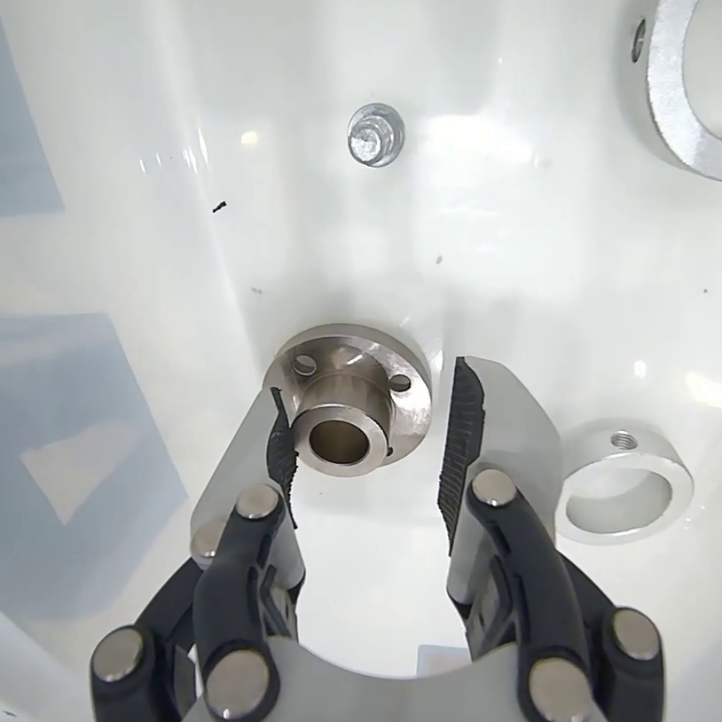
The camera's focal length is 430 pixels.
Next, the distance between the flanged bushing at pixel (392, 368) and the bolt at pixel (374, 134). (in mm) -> 60 mm
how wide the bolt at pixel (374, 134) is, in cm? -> 1.3 cm
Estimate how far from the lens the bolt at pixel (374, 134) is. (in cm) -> 9.6 cm
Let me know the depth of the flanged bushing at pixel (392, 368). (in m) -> 0.127 m
